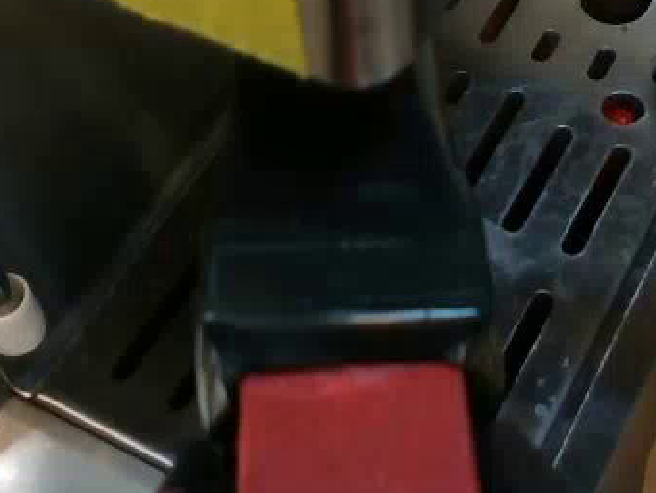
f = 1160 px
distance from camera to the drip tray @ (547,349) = 10.5 inches.
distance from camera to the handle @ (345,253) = 4.0 inches.
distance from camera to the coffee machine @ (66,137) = 9.8 inches.
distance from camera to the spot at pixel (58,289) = 10.5 inches.
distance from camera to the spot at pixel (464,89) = 12.4 inches.
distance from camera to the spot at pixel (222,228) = 4.1 inches.
